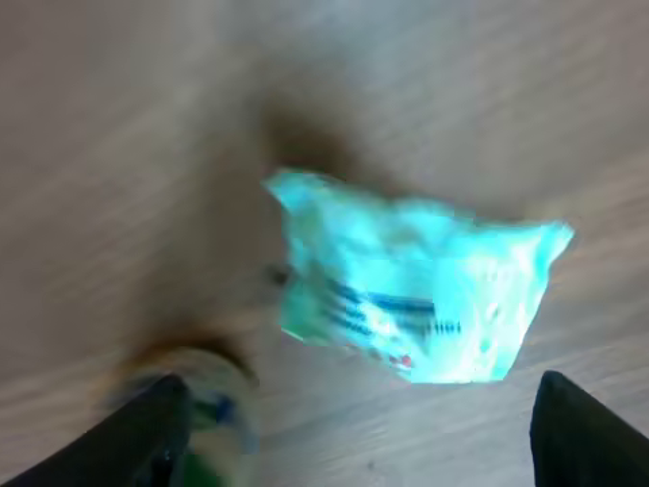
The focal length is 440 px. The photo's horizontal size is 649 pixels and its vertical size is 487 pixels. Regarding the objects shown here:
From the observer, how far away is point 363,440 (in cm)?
23.3

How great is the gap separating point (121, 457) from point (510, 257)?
157 millimetres

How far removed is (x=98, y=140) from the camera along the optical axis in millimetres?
183

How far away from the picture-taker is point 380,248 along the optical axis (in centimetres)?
16.6

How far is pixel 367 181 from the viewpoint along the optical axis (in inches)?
7.39

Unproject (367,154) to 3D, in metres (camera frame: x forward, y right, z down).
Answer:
(0.184, 0.018, -0.037)

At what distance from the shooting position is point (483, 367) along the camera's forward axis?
191 millimetres

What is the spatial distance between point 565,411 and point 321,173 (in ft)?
0.440

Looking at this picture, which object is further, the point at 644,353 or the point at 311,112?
the point at 644,353

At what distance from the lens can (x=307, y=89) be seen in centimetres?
17.6

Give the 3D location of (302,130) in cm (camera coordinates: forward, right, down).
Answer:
(18.1, -0.9, -4.6)

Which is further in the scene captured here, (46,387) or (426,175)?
(46,387)

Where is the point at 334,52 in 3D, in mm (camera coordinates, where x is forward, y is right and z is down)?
(172, 4, -75)

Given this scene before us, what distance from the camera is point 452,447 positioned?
234 millimetres

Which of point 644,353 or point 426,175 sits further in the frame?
point 644,353

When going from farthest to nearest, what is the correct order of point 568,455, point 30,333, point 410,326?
point 30,333, point 410,326, point 568,455

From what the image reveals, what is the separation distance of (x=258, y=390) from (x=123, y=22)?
171mm

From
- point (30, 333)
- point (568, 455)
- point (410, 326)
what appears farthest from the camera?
point (30, 333)

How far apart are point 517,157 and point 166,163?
5.83 inches

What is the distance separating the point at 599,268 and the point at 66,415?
10.73 inches

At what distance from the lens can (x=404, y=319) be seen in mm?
169

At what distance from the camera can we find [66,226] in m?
0.195

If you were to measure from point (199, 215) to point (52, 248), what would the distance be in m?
0.067
